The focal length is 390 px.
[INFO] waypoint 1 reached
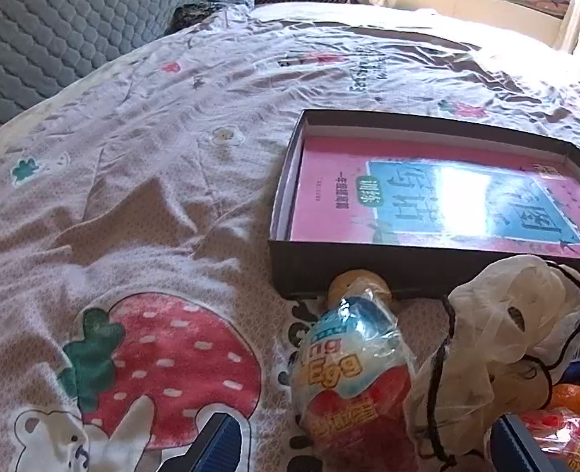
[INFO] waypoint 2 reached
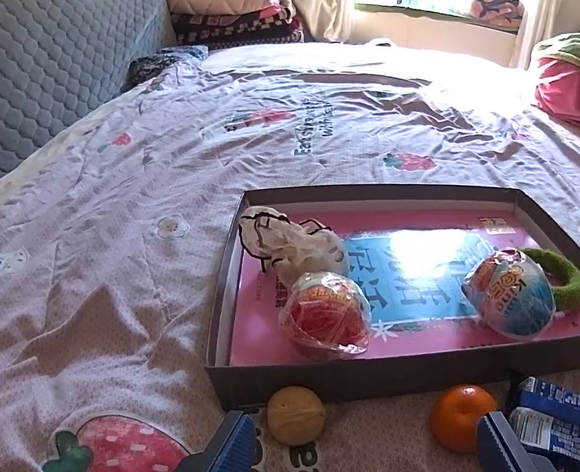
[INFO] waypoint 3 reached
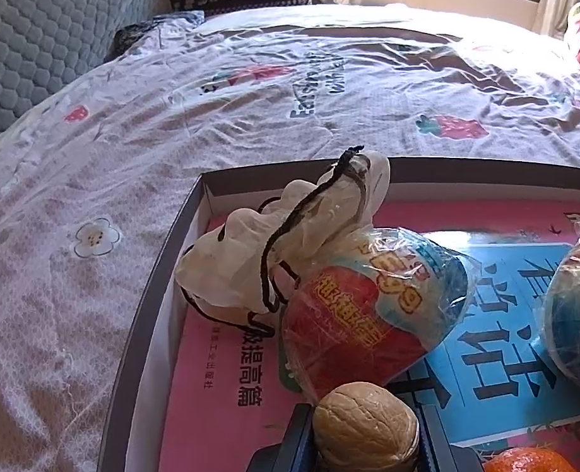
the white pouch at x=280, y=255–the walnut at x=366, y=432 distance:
6.6 cm.
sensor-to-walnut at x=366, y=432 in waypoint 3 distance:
8.8 cm.
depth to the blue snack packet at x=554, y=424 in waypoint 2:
15.8 cm.
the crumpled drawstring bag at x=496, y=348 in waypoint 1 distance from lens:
10.8 cm.
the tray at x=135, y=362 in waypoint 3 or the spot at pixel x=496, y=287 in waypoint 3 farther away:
The spot at pixel x=496, y=287 in waypoint 3.
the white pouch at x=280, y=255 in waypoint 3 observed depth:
13.4 cm.
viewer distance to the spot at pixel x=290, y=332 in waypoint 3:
13.1 cm.
